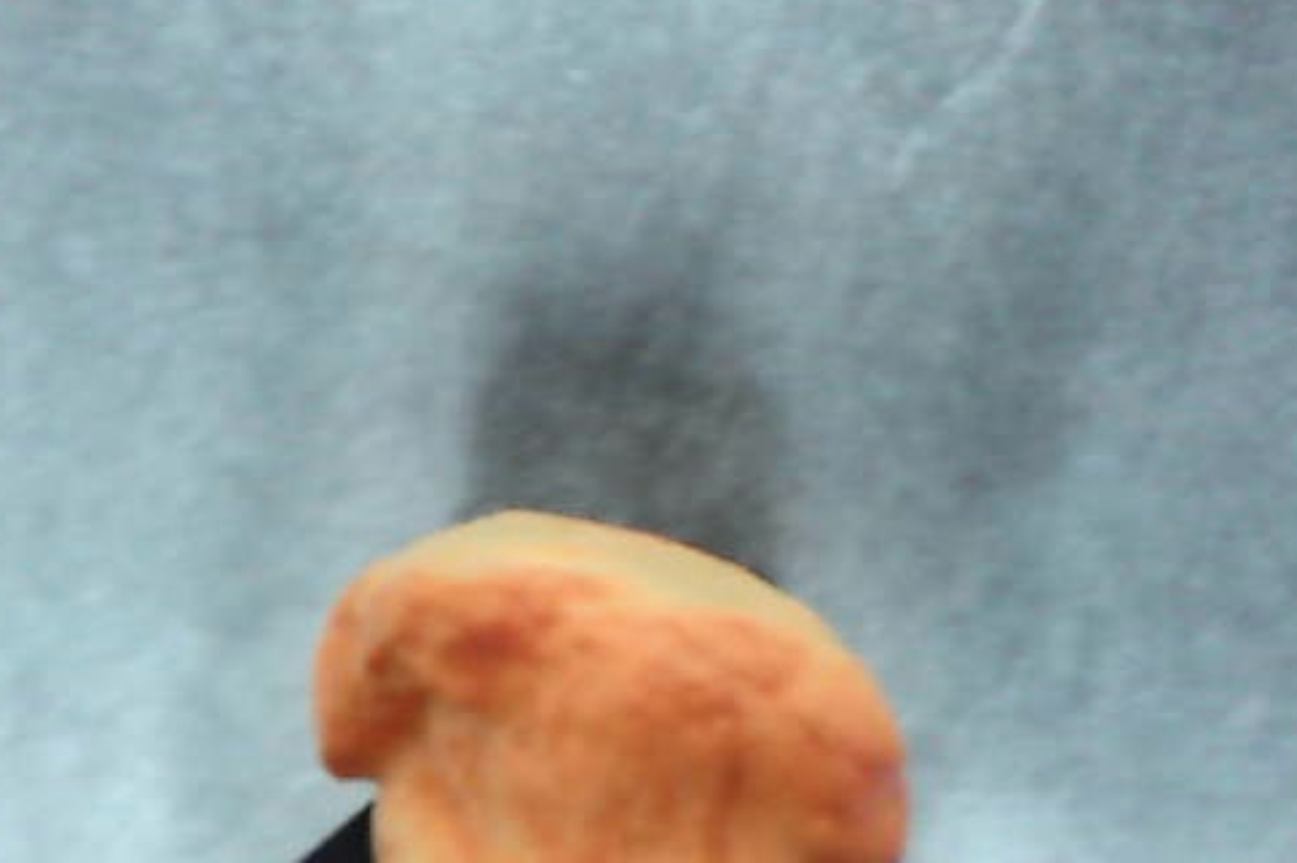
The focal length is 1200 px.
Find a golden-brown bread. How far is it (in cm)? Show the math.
Location: (606, 789)
Opposite edges: (373, 836), (904, 836)
Apparent size = 904 − 373 = 531 px
Physical size ≈ 3.9 cm
Depth = focal length × physical size / apparent size = 1200 × 3.9 / 531 = 8.8 cm
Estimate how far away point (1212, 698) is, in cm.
12.2
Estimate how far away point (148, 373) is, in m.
0.129
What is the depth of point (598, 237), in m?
0.120
